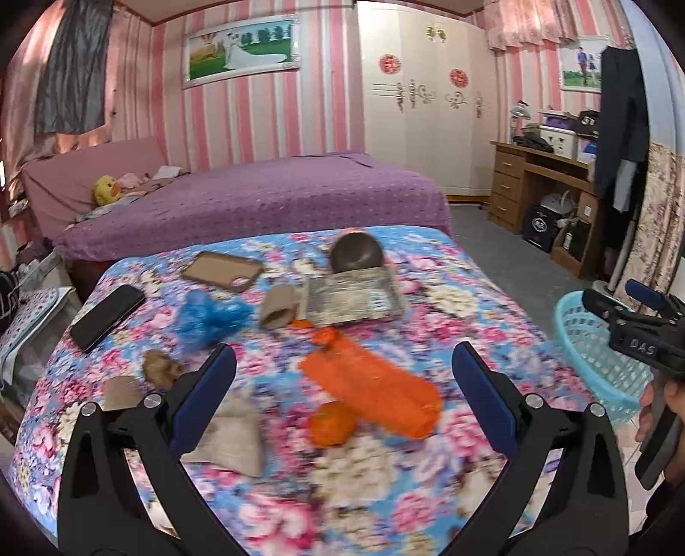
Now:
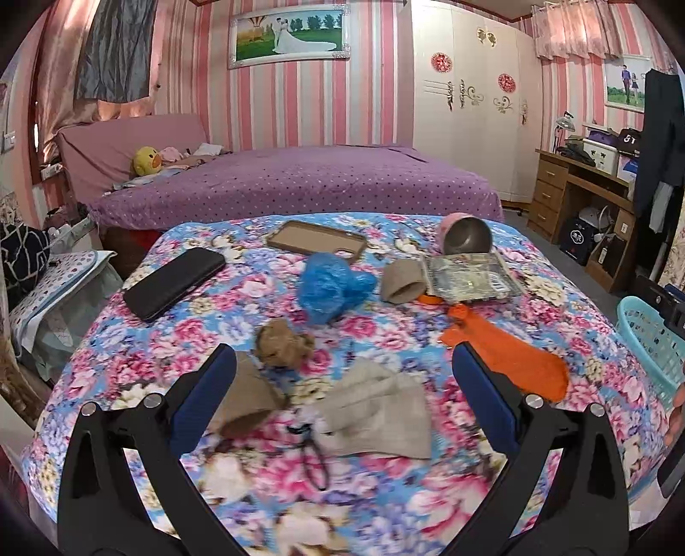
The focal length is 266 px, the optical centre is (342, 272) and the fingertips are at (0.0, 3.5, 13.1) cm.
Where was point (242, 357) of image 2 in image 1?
[128, 381]
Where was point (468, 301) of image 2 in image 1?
[338, 323]
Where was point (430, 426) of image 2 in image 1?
[261, 448]
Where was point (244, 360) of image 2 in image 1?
[128, 383]
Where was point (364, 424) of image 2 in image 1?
[206, 439]
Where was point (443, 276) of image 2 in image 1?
[319, 298]
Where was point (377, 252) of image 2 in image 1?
[270, 276]
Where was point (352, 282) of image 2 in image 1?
[221, 313]
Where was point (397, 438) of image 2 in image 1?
[229, 454]
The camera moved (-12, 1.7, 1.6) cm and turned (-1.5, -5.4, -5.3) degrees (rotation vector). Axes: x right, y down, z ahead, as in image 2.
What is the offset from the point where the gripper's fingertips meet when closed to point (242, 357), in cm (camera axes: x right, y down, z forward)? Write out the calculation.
Match in image 1: (128, 381)
Lens distortion: too large to triangulate
Estimated depth ≈ 17.9 cm
Right of the camera ≈ -7.3 cm
Down from the camera ≈ 6.3 cm
From the fingertips = (right, down, depth) − fingertips = (-7.3, 6.3, 17.9) − (0.0, 3.5, 13.1) = (-7.3, 2.8, 4.8) cm
Between the fingers? no
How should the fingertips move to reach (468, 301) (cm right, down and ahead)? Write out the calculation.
Match in image 1: (338, 323)
Lens distortion: too large to triangulate
Estimated depth ≈ 26.5 cm
Right of the camera ≈ 13.8 cm
Down from the camera ≈ 3.1 cm
From the fingertips = (right, down, depth) − fingertips = (13.8, 3.1, 26.5) − (0.0, 3.5, 13.1) = (13.8, -0.4, 13.4) cm
Between the fingers? no
